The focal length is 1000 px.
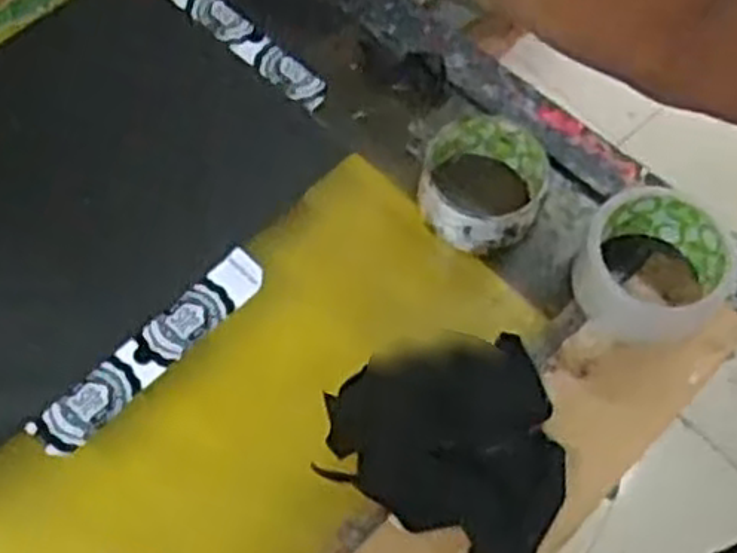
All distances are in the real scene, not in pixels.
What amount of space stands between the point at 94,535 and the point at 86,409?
3.15 inches

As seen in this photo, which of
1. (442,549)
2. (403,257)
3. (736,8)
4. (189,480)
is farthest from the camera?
(403,257)

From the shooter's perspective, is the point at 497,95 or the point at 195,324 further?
the point at 497,95

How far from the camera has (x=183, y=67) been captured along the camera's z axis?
0.711m

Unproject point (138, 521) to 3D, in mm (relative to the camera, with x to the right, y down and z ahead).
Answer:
(-142, 150, 623)

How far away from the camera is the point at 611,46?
40.5cm

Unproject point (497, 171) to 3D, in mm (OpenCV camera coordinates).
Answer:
(89, -73, 692)

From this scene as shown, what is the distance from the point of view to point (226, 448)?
64.7 cm

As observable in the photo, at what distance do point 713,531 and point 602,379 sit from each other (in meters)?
0.835

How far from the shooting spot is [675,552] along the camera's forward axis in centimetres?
133.0

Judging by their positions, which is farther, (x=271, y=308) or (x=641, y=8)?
(x=271, y=308)

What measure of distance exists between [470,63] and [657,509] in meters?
0.847

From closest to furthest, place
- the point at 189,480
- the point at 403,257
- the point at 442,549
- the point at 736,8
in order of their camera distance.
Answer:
1. the point at 736,8
2. the point at 442,549
3. the point at 189,480
4. the point at 403,257

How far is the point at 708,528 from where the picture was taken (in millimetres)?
1366

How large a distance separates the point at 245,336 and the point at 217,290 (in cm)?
4.9

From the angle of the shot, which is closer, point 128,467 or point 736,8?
point 736,8

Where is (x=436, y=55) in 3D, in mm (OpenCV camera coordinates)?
(50, -164, 736)

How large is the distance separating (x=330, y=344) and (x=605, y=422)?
0.182m

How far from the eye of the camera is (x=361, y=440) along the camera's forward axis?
57.7 centimetres

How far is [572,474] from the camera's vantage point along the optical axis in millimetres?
612

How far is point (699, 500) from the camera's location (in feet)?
4.531

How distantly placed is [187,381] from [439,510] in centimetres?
19.5

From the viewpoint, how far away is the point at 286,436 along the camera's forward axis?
0.649m
